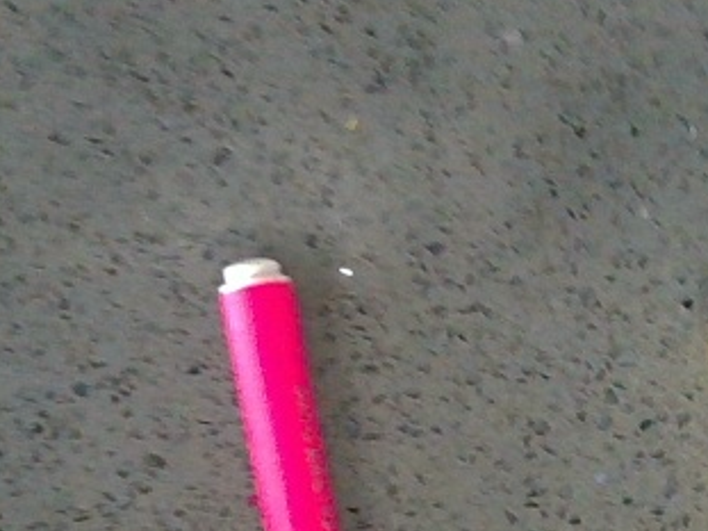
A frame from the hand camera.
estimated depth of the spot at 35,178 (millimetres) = 208
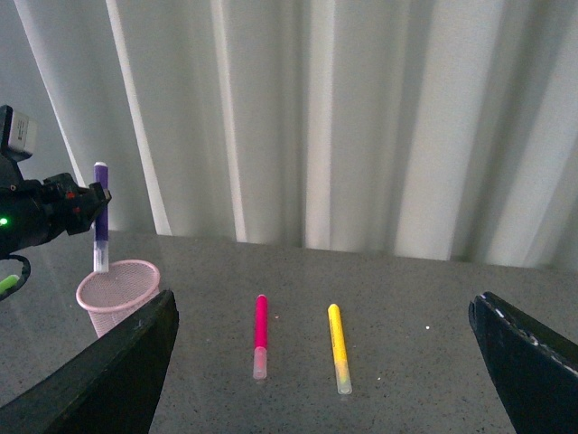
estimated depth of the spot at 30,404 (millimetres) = 60
